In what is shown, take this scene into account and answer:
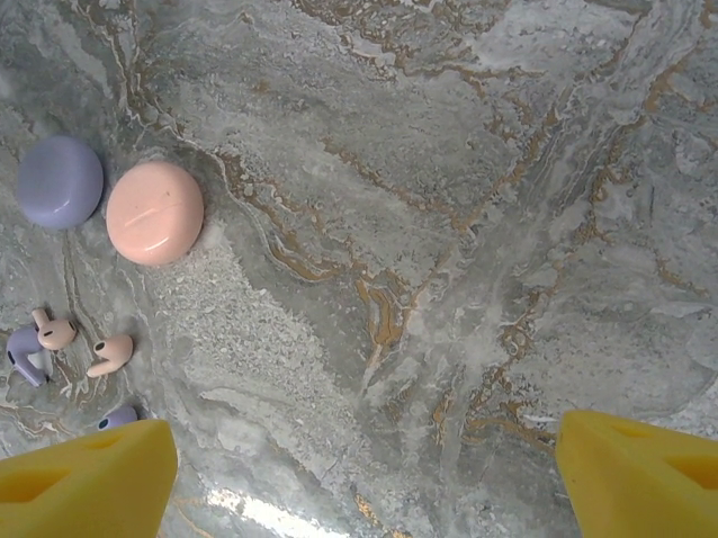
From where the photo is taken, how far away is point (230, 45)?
21.7 cm

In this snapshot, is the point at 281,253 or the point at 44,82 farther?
the point at 44,82

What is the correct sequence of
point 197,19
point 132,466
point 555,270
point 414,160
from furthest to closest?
point 197,19 → point 414,160 → point 555,270 → point 132,466

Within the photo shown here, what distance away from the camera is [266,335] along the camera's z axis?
0.20m

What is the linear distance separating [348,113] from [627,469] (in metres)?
0.17

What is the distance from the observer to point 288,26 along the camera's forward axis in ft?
0.68

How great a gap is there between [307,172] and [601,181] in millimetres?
117

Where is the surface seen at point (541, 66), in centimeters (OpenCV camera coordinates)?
(7.0, -7.7, 16.6)

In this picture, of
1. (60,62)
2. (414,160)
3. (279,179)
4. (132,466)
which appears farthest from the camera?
(60,62)

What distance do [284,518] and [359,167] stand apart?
0.497 ft

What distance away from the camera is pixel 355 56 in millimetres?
193

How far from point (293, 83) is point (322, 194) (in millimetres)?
56

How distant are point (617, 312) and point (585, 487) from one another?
0.08 meters

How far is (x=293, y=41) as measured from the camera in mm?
205

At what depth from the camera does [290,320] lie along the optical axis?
0.19 meters

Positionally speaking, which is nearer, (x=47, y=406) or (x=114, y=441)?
(x=114, y=441)

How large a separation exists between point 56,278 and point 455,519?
0.24m

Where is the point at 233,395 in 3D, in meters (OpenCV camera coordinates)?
(-0.056, 0.057, 0.197)

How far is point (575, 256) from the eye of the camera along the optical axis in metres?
0.16

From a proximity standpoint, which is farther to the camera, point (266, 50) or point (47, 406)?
point (47, 406)

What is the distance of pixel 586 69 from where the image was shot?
0.16m

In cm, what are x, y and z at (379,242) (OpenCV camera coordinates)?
(0.9, -1.1, 18.1)

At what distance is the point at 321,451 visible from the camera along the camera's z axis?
0.18 m
